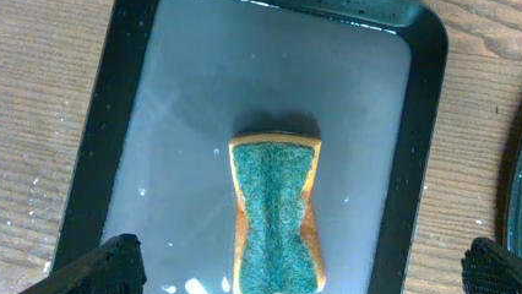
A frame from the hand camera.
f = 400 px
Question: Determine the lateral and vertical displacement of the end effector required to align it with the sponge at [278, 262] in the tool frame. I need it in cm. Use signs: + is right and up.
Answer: -1.4, -10.1

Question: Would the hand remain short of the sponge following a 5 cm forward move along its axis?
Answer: yes

